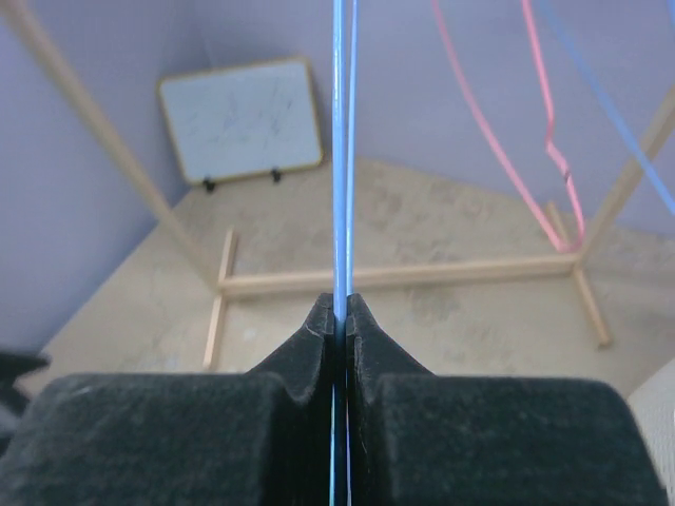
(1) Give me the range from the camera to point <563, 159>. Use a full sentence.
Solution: Measured from the camera, point <563, 159> is 26.8 in away.
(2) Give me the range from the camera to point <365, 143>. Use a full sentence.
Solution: Measured from the camera, point <365, 143> is 34.8 in away.
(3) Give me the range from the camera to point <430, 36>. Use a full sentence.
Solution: Measured from the camera, point <430, 36> is 25.4 in away.
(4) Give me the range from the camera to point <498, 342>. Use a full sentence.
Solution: Measured from the camera, point <498, 342> is 24.7 in away.
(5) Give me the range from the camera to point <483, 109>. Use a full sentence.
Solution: Measured from the camera, point <483, 109> is 27.2 in away.
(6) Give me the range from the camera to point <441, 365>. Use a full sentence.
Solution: Measured from the camera, point <441, 365> is 24.4 in away.
